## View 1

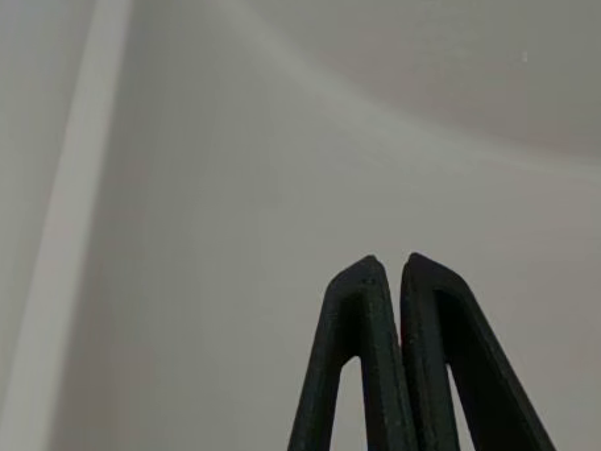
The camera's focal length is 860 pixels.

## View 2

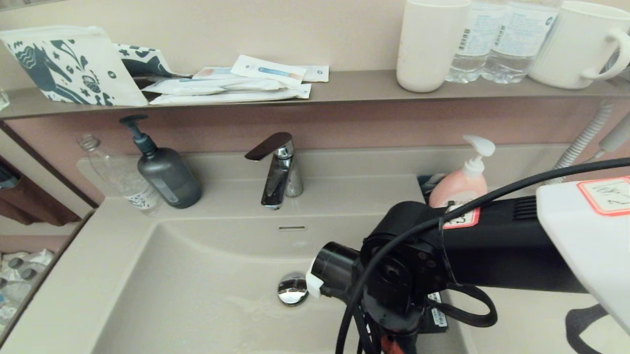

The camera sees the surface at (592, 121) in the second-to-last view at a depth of 0.475 m.
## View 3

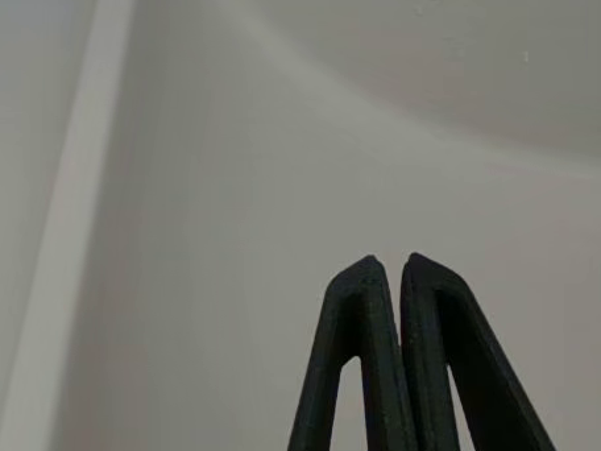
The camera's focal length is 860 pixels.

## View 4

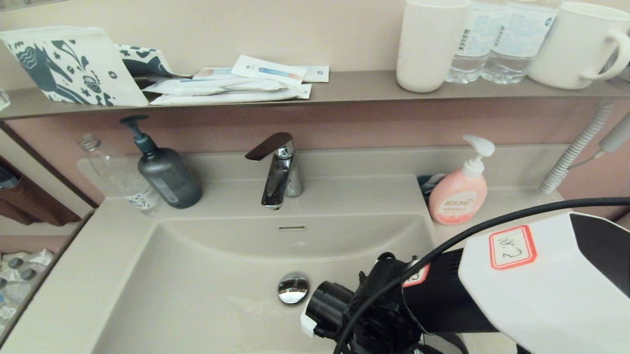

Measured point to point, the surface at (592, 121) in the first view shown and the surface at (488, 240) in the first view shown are 0.094 m apart.
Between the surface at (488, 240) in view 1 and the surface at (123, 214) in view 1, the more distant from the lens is the surface at (488, 240) in view 1.
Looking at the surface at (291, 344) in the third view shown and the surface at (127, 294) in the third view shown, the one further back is the surface at (291, 344) in the third view shown.
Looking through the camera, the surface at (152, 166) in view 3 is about 0.333 m away.
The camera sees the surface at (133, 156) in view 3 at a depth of 0.310 m.
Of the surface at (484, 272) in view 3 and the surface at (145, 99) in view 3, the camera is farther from the surface at (484, 272) in view 3.
